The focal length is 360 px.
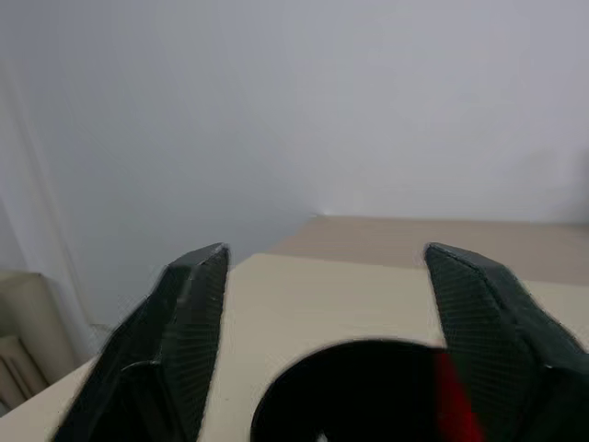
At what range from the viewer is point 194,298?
7.2 centimetres

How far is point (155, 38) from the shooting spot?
2.360 feet

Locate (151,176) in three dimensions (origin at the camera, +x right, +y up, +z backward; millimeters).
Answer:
(-321, 102, -810)

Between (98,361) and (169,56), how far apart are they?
30.61 inches

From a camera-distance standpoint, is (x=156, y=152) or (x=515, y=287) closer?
(x=515, y=287)

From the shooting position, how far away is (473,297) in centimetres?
7.4

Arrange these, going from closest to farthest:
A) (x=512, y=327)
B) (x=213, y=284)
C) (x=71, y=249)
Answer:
(x=512, y=327), (x=213, y=284), (x=71, y=249)

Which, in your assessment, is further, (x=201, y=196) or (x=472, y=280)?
(x=201, y=196)

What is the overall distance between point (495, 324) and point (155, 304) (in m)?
0.06

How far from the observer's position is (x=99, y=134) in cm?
83.5

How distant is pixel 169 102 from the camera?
0.74 metres

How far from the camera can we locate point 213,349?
0.08m

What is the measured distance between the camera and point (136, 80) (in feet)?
2.48

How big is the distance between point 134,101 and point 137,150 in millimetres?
104

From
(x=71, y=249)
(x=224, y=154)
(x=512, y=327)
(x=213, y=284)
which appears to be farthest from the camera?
(x=71, y=249)

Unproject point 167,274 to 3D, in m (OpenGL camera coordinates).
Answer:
(-0.026, -0.011, -0.075)

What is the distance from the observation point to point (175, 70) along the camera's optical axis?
722 mm

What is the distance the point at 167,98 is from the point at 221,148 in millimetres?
154

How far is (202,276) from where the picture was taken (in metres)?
0.08

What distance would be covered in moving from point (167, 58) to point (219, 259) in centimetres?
75.1

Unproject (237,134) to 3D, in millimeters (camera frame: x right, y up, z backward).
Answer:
(-112, 172, -716)

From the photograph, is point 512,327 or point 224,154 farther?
point 224,154

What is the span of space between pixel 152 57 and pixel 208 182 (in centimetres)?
27.6
